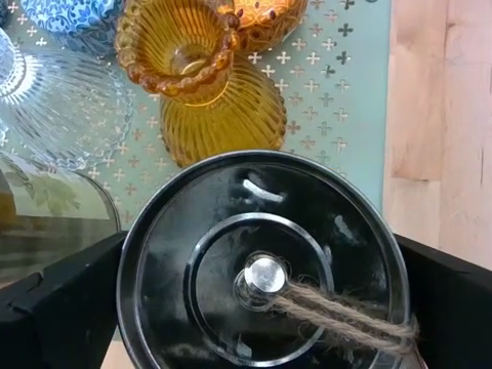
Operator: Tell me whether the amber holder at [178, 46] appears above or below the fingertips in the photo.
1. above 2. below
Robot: 1. above
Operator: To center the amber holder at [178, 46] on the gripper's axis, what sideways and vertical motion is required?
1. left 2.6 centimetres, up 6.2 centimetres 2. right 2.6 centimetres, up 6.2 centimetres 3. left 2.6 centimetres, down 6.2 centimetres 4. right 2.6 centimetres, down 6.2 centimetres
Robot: 1. left 2.6 centimetres, up 6.2 centimetres
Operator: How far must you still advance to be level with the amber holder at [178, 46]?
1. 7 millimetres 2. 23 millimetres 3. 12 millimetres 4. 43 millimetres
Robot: 2. 23 millimetres
